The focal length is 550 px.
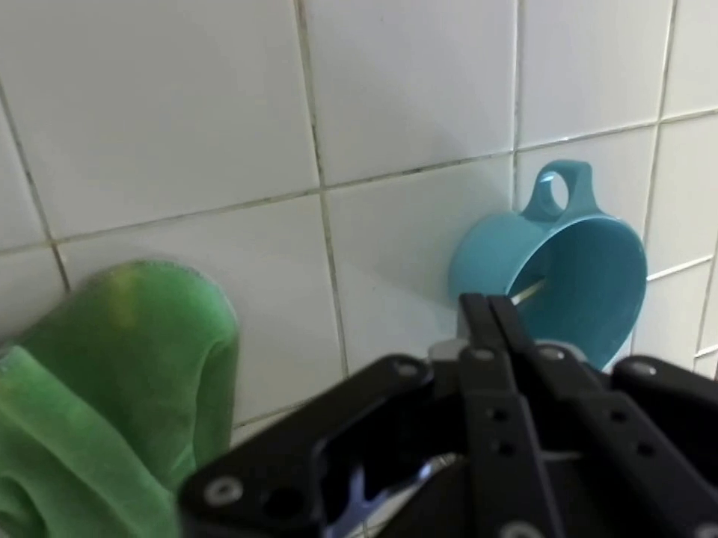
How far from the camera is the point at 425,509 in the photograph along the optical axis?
0.084 meters

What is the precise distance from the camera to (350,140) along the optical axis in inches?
9.97

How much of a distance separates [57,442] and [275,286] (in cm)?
10.6

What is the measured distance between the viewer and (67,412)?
20.9 centimetres

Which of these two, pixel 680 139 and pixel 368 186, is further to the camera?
pixel 680 139

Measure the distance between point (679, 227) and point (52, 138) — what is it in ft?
1.231

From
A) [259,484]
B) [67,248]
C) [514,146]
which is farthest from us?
[514,146]

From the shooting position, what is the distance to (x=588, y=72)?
29.5 centimetres

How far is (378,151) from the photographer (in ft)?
0.855

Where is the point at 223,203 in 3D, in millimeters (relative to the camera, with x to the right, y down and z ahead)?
(-58, -28, 240)

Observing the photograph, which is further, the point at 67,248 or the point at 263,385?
the point at 263,385

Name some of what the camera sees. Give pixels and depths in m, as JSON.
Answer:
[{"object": "stick", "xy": [528, 291], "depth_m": 0.319}, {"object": "cup", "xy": [482, 250], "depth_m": 0.279}]

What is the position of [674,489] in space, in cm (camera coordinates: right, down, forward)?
(4.4, 3.1, 7.4)

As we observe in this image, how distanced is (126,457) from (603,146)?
0.296 meters

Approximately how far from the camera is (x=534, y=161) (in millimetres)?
300

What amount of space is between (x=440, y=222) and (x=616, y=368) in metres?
0.178

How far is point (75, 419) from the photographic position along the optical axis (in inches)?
8.30

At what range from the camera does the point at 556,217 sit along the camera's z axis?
0.834 feet
